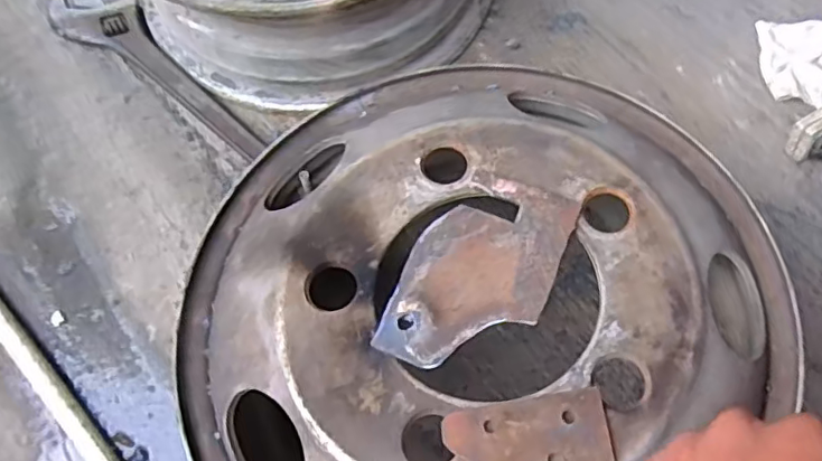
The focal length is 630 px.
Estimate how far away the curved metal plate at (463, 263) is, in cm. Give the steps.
Edge pixels: (508, 181), (424, 370)
Actual size ≈ 13.7 cm
Apparent size = sqrt((508 - 424)^2 + (370 - 181)^2) = 207 px
Distance from the camera = focal length * actual size / apparent size = 630 * 13.7 / 207 = 41.7 cm
